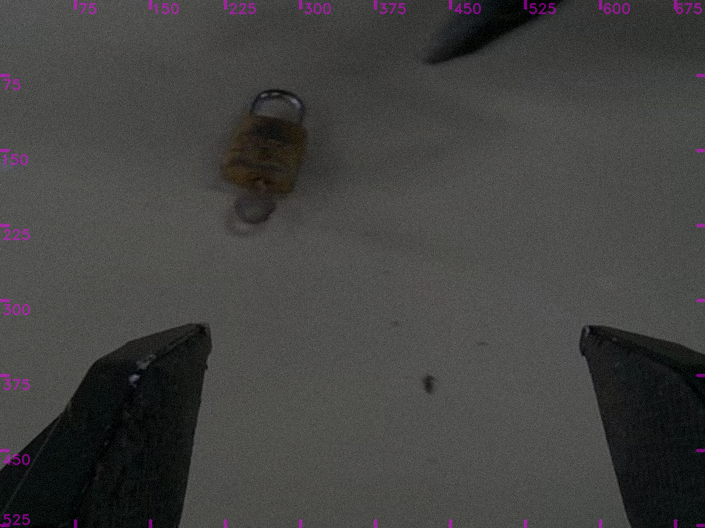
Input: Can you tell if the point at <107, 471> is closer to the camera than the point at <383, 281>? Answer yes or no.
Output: yes
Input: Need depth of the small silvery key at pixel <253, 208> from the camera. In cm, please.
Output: 17.9
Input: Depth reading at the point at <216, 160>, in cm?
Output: 18.5
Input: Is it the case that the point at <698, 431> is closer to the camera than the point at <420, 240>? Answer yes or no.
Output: yes
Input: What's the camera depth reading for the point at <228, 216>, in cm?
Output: 17.6
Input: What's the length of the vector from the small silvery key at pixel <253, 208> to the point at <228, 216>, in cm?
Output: 0.8
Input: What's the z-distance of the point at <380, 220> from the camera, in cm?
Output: 18.4
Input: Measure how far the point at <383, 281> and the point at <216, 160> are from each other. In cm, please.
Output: 6.3
